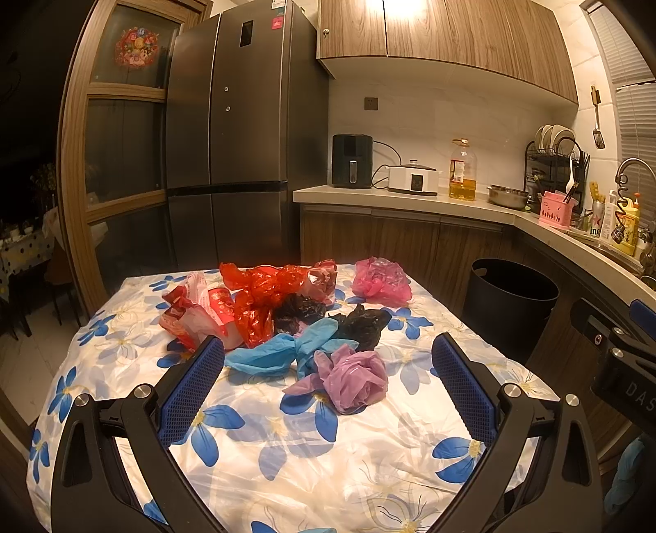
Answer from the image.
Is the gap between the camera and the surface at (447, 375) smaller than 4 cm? no
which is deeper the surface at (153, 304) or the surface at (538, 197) the surface at (538, 197)
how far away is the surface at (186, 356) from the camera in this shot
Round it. 30 cm
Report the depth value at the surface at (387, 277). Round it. 49 cm
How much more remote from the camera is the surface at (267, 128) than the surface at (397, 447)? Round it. 66 cm
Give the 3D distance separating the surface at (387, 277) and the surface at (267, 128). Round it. 77 cm
